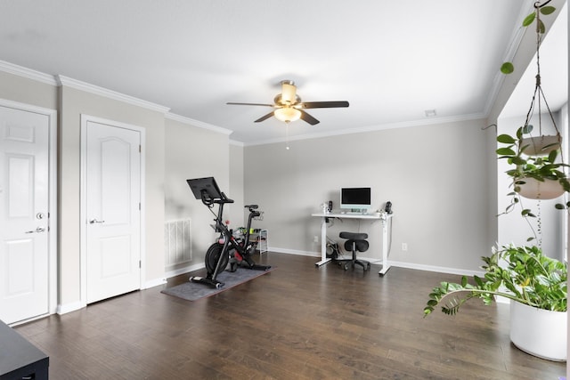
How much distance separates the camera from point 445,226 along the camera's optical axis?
444 centimetres

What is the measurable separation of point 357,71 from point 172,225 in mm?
3455

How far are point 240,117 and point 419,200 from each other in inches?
128

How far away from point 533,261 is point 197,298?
332 cm

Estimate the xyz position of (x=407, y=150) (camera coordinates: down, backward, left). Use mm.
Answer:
(-669, -4738, -2092)

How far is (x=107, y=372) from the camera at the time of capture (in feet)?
6.53

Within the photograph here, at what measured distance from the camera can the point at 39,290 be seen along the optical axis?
2.87 metres

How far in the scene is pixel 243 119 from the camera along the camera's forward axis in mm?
4613

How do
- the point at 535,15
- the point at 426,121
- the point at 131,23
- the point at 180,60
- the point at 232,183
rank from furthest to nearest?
the point at 232,183 > the point at 426,121 > the point at 180,60 > the point at 131,23 > the point at 535,15

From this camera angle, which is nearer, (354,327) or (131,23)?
(131,23)

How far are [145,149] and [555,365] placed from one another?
4.63m

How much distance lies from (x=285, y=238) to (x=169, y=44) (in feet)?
14.3

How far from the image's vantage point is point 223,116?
14.5 ft

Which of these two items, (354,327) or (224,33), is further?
(354,327)

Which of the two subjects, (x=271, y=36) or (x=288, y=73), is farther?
(x=288, y=73)

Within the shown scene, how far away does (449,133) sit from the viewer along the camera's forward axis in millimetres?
4410

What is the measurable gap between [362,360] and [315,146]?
413 centimetres

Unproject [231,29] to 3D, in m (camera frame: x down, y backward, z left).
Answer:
(-1.24, -2.15, 0.42)

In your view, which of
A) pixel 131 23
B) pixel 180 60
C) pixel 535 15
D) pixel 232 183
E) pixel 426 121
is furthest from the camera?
pixel 232 183

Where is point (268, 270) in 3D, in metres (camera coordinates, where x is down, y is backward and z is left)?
(1.32, -4.55, 0.27)

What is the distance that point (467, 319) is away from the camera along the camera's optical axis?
2779mm

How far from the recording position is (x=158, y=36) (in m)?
2.25

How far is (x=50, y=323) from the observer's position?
274cm
